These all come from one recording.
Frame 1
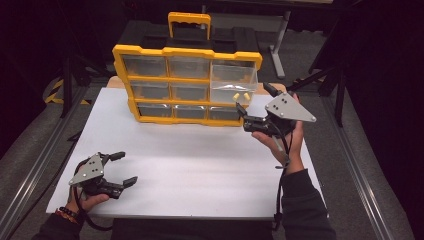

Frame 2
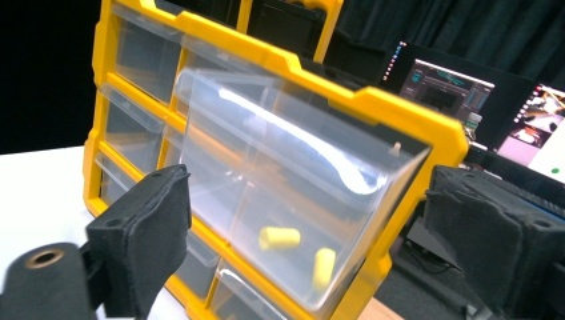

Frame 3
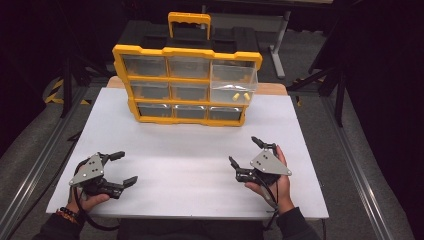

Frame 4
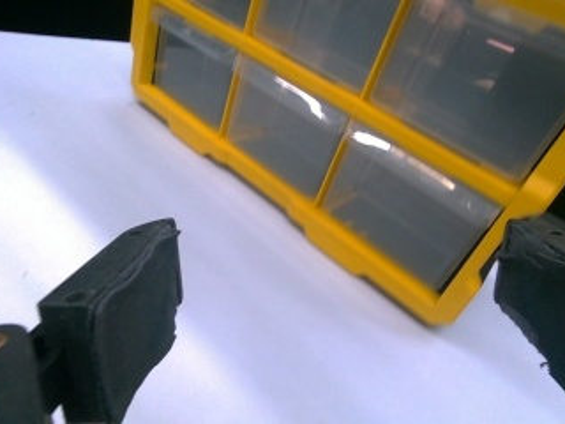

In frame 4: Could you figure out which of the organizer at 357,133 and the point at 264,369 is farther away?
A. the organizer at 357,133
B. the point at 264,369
A
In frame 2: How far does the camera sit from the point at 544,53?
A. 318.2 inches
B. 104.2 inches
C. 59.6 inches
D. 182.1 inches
C
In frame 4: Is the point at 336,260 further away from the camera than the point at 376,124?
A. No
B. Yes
B
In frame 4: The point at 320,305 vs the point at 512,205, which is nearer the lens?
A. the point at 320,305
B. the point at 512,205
B
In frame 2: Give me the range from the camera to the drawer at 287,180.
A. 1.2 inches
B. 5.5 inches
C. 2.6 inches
B
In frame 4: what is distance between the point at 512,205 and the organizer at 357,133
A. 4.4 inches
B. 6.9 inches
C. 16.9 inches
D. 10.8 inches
A
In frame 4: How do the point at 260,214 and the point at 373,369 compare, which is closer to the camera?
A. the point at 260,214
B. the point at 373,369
B
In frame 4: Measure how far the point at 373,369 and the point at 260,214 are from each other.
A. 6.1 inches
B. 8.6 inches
A
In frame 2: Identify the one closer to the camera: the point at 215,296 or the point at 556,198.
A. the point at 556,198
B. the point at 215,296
B
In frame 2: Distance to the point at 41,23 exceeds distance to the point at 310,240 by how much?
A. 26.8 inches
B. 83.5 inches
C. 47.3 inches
A
